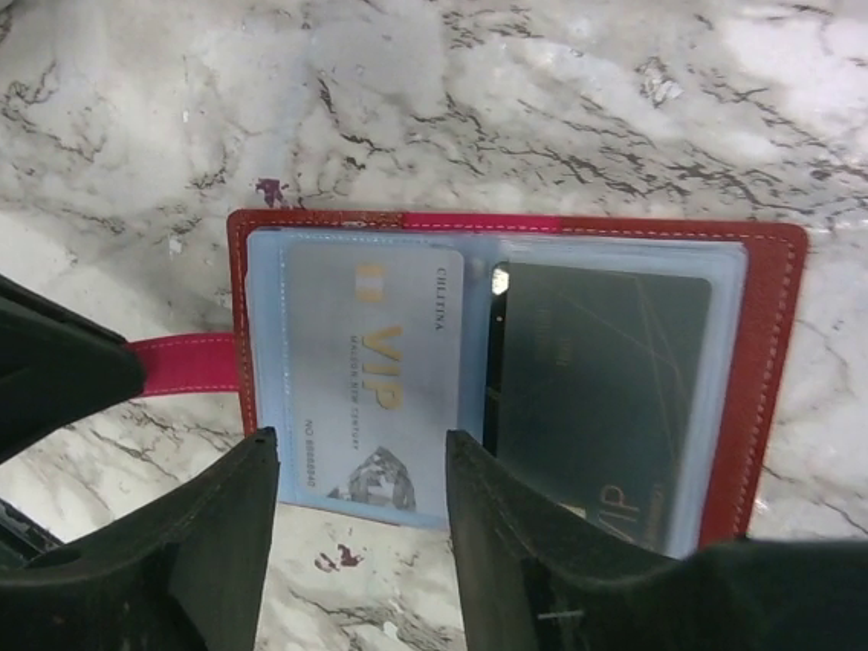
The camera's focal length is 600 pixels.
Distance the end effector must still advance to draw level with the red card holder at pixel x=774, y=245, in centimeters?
Estimated 3.3 centimeters.

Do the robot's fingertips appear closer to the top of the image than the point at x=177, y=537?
Yes.

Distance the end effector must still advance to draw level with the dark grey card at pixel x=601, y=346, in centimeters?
Estimated 2.2 centimeters.

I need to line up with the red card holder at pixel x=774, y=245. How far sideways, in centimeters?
Estimate: 10.0 centimeters right.

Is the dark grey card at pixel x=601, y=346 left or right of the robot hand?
Right!

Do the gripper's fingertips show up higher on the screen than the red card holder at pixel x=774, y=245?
No.

